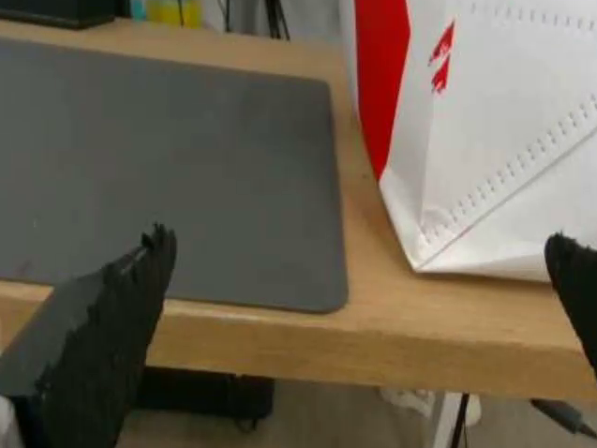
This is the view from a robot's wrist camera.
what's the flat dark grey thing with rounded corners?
A mat.
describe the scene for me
A wooden table seen up close, with a flat grey mat on the left and a white bag with red markings on the right. Black gripper fingers show at the left and right edges. Some dark items and a bit of yellow are at the back, and the floor is visible below the table edge.
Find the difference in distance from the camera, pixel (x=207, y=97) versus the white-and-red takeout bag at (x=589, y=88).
24.8 cm
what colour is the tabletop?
The tabletop is a light wood brown.
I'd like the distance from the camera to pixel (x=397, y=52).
21.8 cm
